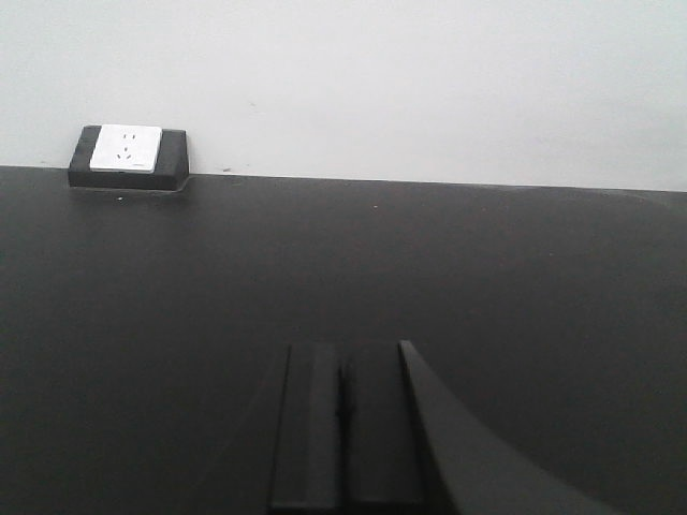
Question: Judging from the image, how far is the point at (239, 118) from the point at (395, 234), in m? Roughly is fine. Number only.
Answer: 0.32

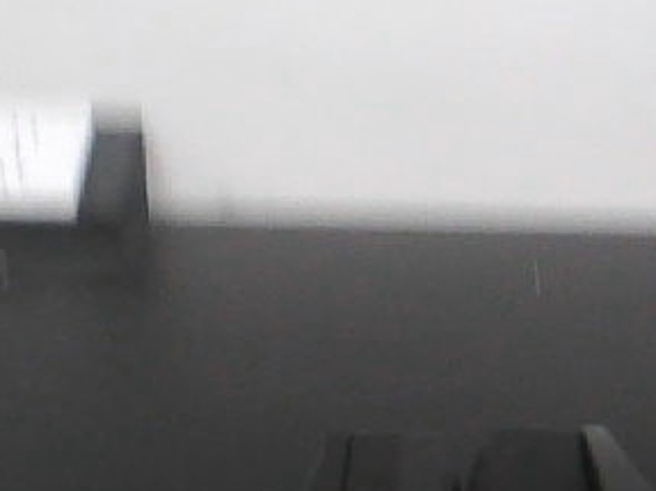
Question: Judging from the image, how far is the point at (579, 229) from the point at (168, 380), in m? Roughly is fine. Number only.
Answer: 0.37

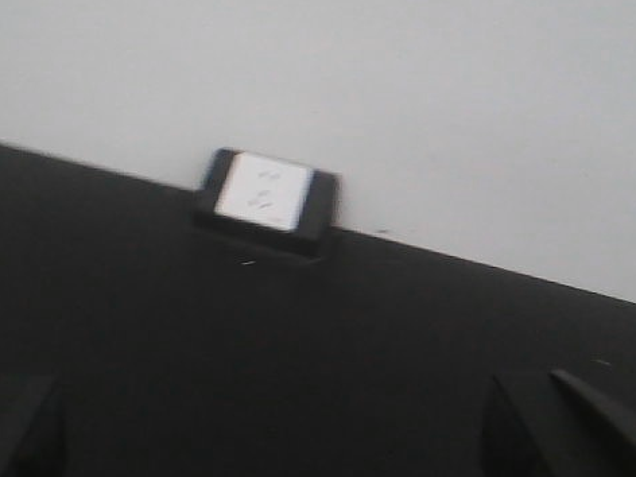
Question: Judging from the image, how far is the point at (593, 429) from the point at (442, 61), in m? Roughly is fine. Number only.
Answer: 0.61

